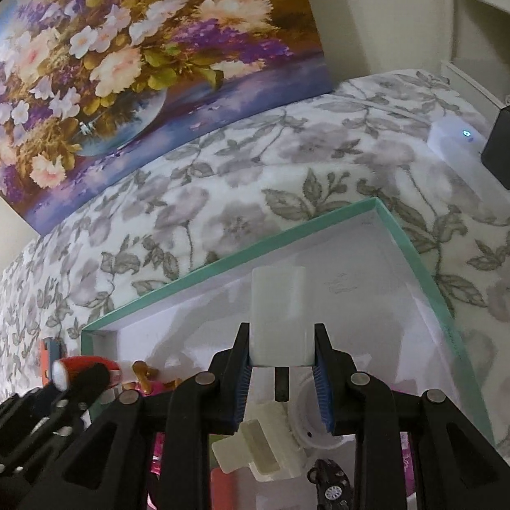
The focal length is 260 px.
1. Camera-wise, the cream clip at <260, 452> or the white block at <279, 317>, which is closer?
the white block
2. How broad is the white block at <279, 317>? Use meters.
0.022 m
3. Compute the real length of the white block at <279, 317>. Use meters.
0.041 m
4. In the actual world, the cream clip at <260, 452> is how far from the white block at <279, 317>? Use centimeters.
10.1 cm
